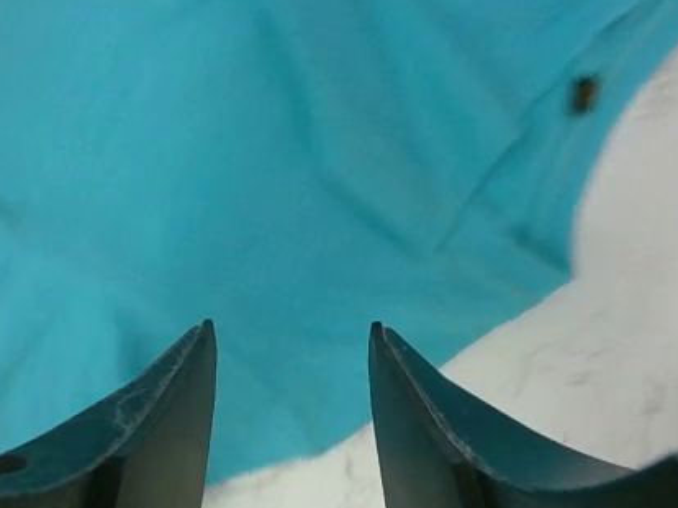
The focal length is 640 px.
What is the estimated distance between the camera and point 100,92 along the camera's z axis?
0.273 meters

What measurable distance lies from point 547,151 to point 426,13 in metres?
0.083

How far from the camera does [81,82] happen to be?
271mm

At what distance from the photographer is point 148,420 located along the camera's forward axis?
9.1 centimetres

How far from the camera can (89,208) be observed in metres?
0.277

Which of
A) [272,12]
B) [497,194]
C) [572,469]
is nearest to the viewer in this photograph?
[572,469]

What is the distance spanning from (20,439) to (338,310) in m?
0.158

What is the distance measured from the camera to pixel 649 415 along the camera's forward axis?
0.325 meters

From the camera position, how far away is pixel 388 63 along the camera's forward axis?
27.7 centimetres

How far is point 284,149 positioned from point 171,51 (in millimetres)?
65

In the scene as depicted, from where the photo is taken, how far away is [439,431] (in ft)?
0.290

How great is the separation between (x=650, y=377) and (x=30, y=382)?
297mm

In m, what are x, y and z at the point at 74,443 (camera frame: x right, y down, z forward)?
(-0.035, 0.025, 0.082)

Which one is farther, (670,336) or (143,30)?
(670,336)

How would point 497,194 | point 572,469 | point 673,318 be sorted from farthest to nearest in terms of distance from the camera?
point 673,318
point 497,194
point 572,469

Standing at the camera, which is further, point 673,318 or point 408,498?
point 673,318

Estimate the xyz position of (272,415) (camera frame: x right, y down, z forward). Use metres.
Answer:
(-0.031, 0.076, 0.298)

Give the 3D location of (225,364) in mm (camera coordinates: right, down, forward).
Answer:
(-53, 51, 293)

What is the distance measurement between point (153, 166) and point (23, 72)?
0.068m

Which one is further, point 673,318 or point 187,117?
point 673,318

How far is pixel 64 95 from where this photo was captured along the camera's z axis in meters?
0.271

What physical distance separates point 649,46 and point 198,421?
273mm

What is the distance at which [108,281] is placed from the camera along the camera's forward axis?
0.282 metres
